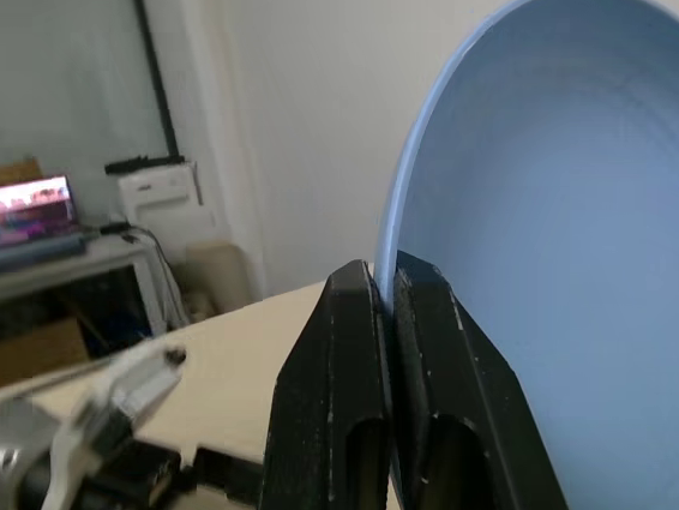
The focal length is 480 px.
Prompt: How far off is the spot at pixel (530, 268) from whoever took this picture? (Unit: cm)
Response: 13.5cm

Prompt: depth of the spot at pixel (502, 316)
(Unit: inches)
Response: 5.0in

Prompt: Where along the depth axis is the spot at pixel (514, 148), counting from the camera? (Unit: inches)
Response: 5.3in

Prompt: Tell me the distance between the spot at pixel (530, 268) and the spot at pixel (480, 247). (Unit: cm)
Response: 1.9cm

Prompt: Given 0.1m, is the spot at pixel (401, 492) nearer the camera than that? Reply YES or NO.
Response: YES

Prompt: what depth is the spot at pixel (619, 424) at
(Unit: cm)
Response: 14.3cm

